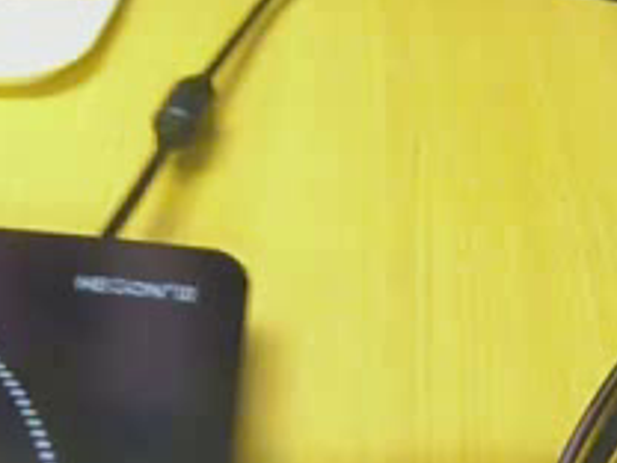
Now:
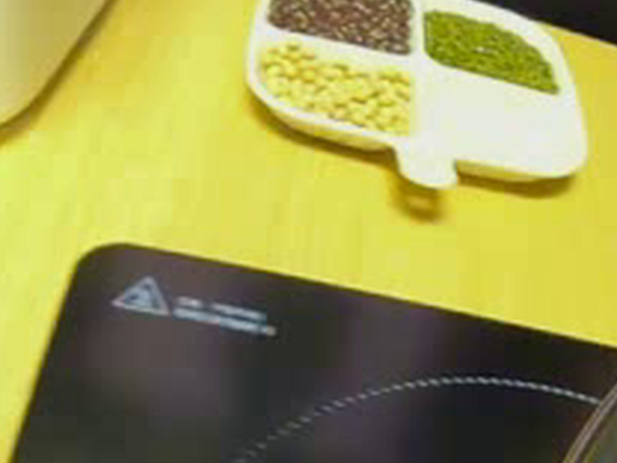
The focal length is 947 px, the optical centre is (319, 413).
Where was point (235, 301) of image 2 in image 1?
out of view
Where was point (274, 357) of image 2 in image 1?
out of view
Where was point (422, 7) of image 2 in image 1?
out of view
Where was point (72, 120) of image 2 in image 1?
out of view
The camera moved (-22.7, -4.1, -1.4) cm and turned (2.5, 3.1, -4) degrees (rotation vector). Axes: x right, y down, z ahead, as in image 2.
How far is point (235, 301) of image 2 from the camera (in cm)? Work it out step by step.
Match in image 1: out of view, so can't triangulate
Depth: about 25.0 cm
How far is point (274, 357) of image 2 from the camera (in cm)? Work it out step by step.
Match in image 1: out of view, so can't triangulate
Depth: about 24.1 cm
